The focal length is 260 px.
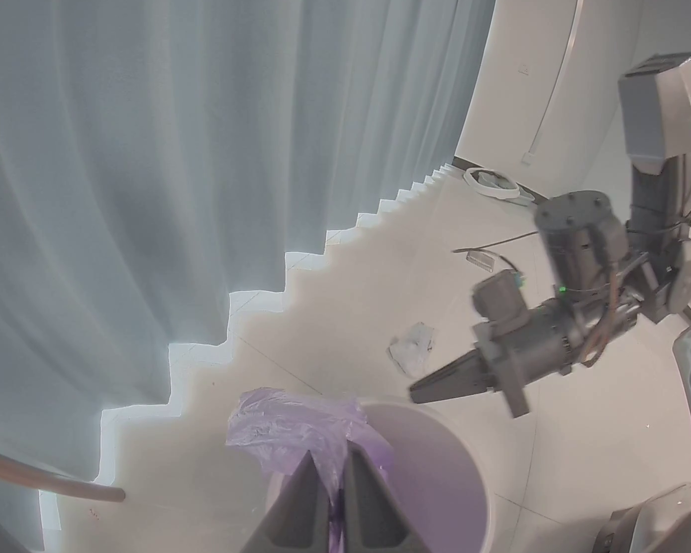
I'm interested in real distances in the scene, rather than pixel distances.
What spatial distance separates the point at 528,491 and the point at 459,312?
49.9cm

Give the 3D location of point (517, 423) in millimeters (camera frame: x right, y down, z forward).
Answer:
(410, 329, 478)

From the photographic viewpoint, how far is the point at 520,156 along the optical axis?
5.677ft

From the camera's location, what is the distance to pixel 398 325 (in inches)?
25.61

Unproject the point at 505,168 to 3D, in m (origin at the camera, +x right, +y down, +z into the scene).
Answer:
(1.275, -0.888, 1.842)

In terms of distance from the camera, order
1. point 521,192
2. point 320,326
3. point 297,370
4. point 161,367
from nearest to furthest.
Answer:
1. point 161,367
2. point 297,370
3. point 320,326
4. point 521,192

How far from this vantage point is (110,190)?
23.9 centimetres

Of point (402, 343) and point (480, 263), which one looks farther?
point (480, 263)

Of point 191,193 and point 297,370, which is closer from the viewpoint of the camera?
point 191,193

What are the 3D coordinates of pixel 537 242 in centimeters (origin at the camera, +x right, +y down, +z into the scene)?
(106.9, -21.9, 126.1)

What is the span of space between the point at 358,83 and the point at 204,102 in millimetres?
416

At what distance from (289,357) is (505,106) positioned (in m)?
2.224

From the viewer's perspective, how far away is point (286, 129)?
0.393m

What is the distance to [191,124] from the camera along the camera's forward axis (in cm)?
30.7

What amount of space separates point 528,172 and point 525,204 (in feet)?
0.987

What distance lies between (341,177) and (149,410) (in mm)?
753

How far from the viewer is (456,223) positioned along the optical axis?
118.4 cm

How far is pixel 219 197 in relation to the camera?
1.408 feet

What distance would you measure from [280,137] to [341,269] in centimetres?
45.2

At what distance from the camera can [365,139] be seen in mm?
713

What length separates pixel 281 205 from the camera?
0.481m

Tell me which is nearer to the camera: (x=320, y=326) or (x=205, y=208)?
(x=205, y=208)

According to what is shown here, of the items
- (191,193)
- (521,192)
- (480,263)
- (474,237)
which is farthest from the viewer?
(521,192)
